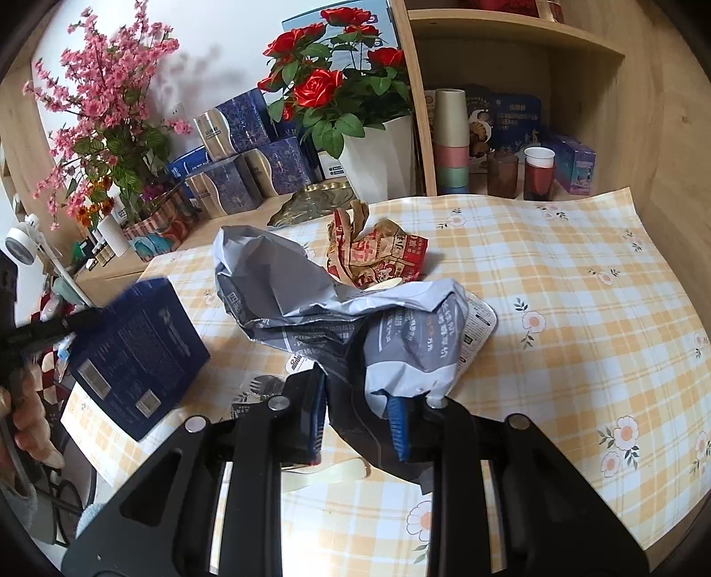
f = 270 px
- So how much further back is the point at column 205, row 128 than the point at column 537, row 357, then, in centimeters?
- approx. 35.1 cm
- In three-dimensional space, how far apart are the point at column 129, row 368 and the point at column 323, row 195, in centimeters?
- approx. 58.7 cm
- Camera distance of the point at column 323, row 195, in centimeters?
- approx. 67.0 cm
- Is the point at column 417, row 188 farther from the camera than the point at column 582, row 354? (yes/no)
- yes
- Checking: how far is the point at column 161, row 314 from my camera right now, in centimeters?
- approx. 22.9 cm
